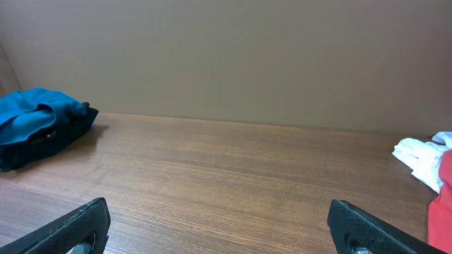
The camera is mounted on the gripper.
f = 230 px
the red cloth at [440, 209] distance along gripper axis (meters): 0.181
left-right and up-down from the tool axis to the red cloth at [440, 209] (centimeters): right: 31.3, then down: 17.5
